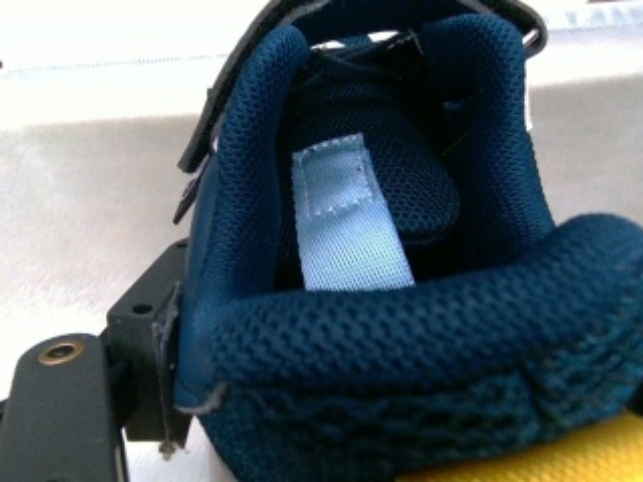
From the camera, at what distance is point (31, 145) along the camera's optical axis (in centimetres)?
20.4

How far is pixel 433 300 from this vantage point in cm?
6.0

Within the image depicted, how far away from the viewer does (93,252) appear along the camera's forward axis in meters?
0.167

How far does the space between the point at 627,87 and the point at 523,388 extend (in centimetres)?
23.1

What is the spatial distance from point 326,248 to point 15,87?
0.769 ft

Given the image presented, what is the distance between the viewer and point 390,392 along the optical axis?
0.058 meters

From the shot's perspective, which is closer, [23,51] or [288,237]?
[288,237]

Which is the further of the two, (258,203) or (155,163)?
(155,163)

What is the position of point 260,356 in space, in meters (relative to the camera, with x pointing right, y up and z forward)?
(-0.008, -0.016, 0.060)

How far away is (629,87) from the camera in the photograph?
22.0 centimetres

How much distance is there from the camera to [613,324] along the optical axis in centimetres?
6.0

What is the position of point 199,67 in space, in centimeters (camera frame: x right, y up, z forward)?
(-6.6, 9.5, 23.8)

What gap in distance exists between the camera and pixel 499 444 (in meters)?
0.058

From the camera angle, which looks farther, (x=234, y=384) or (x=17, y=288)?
(x=17, y=288)

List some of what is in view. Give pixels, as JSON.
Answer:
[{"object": "navy mesh shoe", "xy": [364, 250]}]

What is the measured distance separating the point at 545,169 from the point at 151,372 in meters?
0.176

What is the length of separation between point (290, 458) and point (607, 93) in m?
0.241

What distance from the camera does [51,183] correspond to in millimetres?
189
